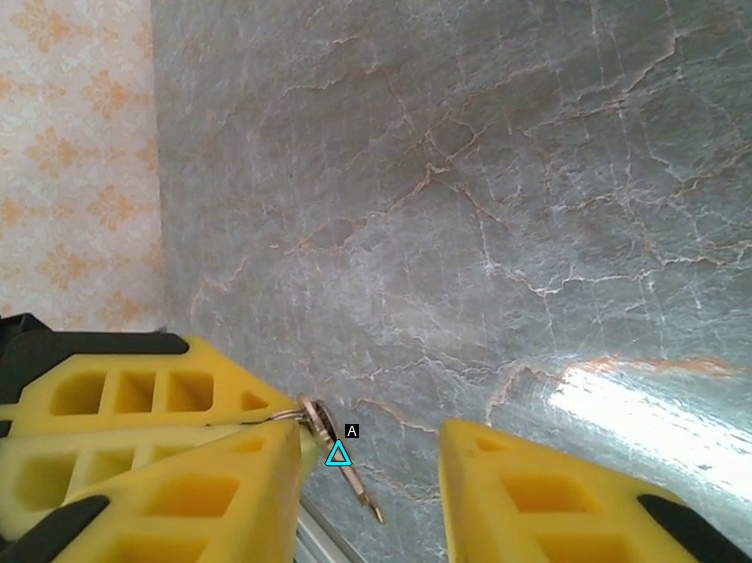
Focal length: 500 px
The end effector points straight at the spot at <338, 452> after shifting 0.7 cm left and 1.4 cm down.
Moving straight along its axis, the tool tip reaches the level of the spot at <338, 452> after 1.0 cm.
